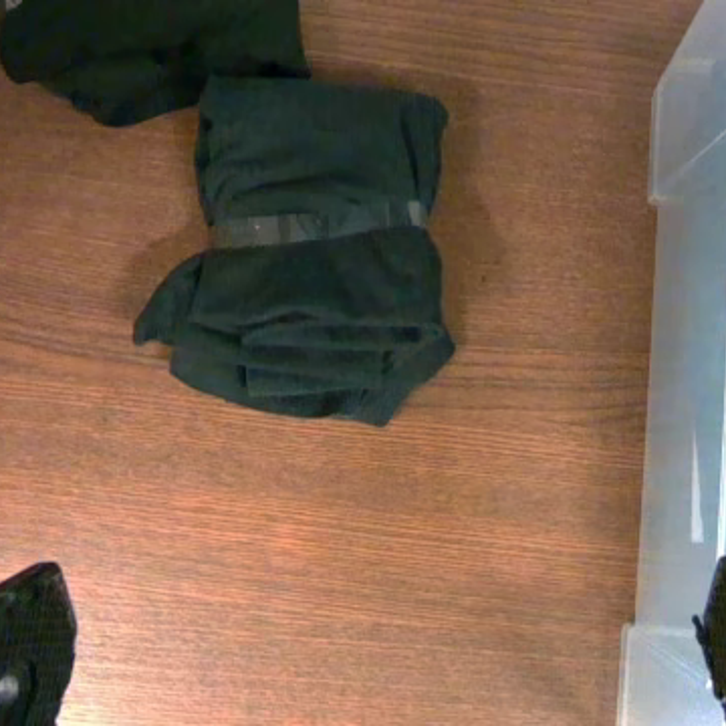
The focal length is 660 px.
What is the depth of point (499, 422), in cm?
32.0
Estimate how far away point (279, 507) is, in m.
0.32
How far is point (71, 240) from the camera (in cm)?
33.0
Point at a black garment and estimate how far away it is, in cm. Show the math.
Pixel: (301, 329)
Edge pixels: (286, 412), (321, 85)
Apparent size = sqrt((321 - 286)^2 + (412 - 85)^2) = 329 px
True size ≈ 15.0 cm
Distance from the camera = focal length * true size / apparent size = 660 * 15.0 / 329 = 30.1 cm
